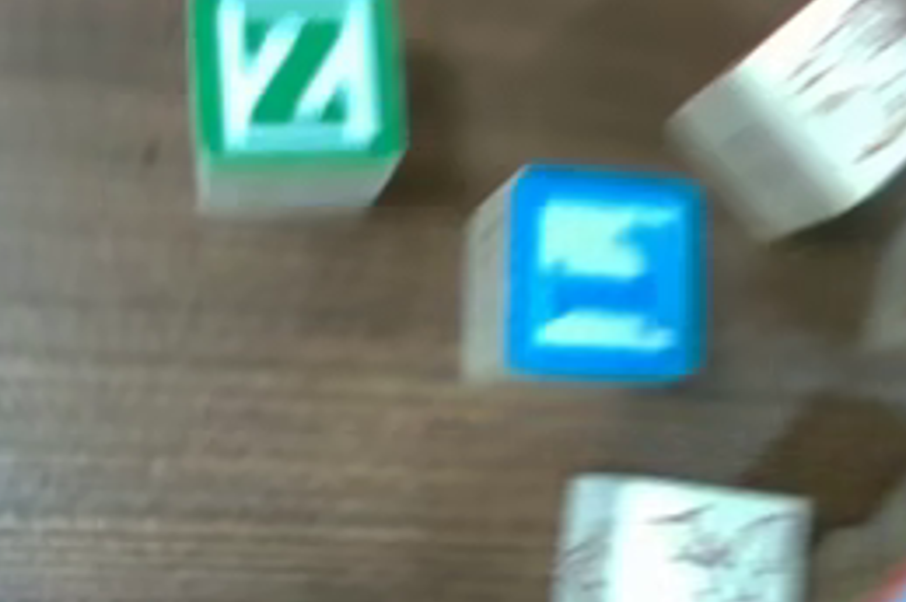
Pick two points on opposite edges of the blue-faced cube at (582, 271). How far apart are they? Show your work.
True span ≈ 3.3 cm
Opposite edges: (582, 169), (582, 383)
Span in pixels = 383 - 169 = 214 px
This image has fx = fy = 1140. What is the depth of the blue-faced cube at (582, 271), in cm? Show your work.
Distance from the camera = focal length * true span / span in pixels = 1140 * 3.3 / 214 = 17.6 cm
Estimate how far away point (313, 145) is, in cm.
17.1
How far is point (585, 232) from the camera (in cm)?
17.5
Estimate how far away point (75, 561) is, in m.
0.190
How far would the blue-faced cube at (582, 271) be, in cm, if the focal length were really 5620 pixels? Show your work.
Distance from the camera = focal length * true span / span in pixels = 5620 * 3.3 / 214 = 86.7 cm
